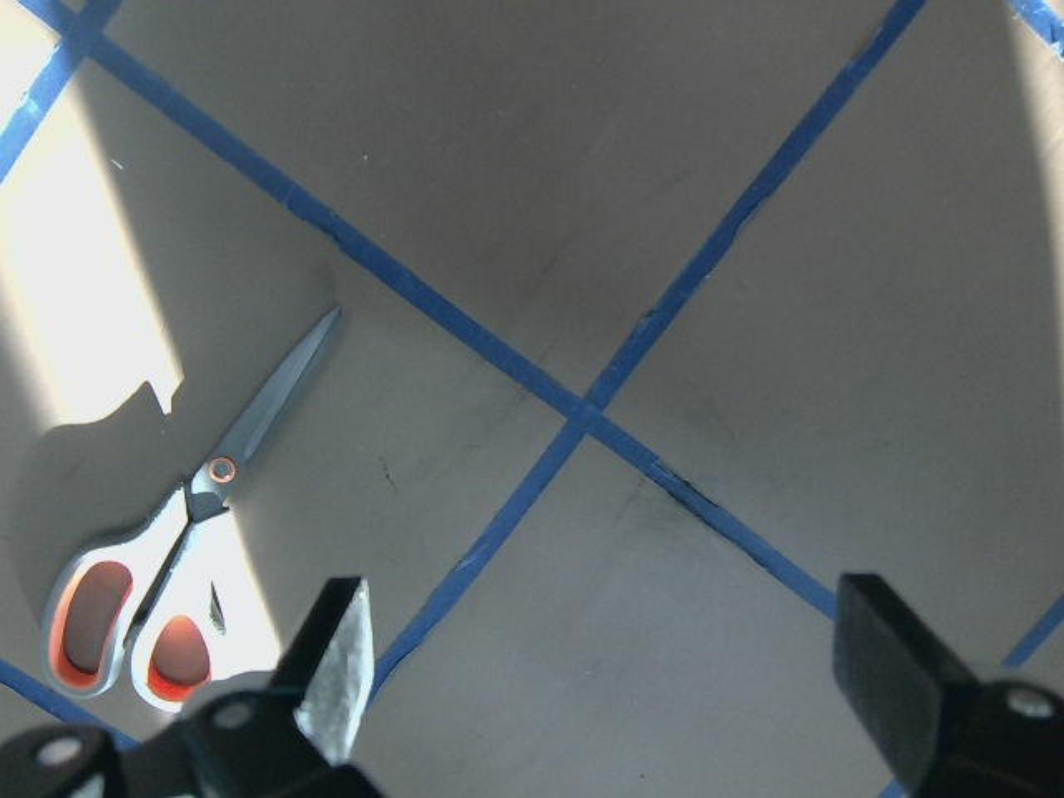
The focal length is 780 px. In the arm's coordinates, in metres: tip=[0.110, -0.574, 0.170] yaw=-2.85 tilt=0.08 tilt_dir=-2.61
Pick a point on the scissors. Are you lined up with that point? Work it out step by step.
Scissors: at (215, 482)
Where the gripper would land: (550, 413)
Error right in the picture ≈ -0.138 m
Error up in the picture ≈ -0.023 m
Picture right, in the arm's axes = (cos(yaw), sin(yaw)) = (cos(-2.85), sin(-2.85)) = (-0.958, -0.287)
Picture up, in the arm's axes = (-sin(yaw), cos(yaw)) = (0.287, -0.958)
Move = error right × picture right + error up × picture up = -0.138 × (-0.958, -0.287) + (-0.023) × (0.287, -0.958) = (0.126, 0.062) m
Target = tip + move = (0.110, -0.574) + (0.126, 0.062) = (0.236, -0.512) m
Length of the move = √(0.126² + 0.062²) = 0.140 m
Lined up (within 0.02 m)? 0.140 ≥ 0.02, so no
